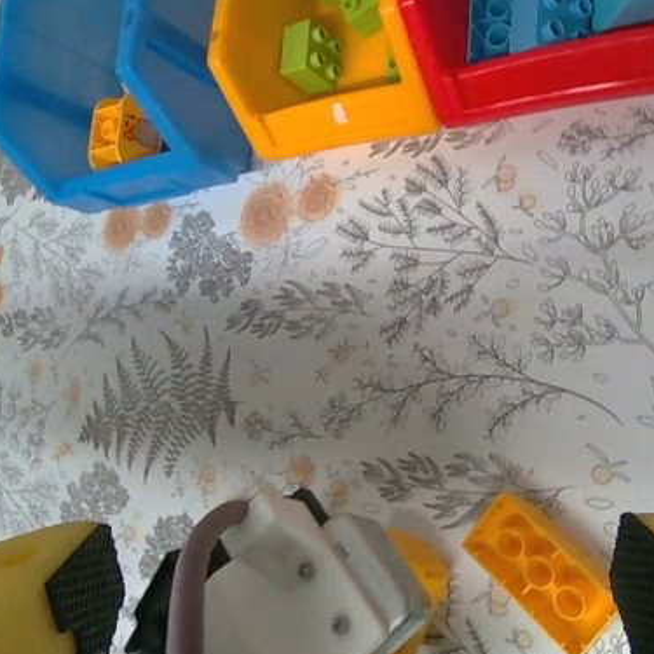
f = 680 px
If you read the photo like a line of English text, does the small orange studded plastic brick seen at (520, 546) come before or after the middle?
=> After.
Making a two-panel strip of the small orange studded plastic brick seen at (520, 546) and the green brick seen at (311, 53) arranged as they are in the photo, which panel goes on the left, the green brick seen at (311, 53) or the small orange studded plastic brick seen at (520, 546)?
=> The green brick.
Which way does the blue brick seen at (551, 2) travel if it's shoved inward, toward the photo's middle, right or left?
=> Left.
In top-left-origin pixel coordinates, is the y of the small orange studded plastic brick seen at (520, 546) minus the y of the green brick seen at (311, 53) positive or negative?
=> Positive.
